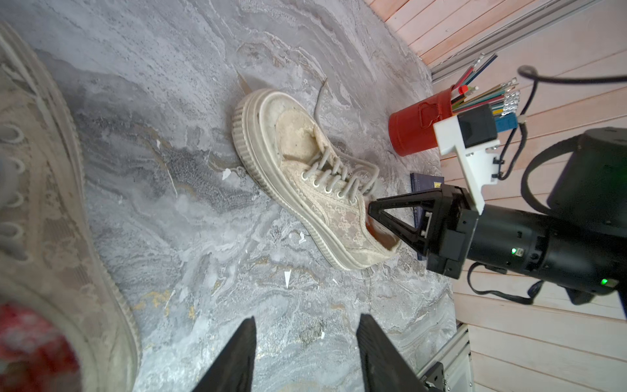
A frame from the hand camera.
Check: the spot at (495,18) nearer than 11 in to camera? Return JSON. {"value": false}
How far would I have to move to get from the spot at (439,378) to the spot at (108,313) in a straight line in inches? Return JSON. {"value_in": 23.1}
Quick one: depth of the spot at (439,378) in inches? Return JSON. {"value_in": 18.0}
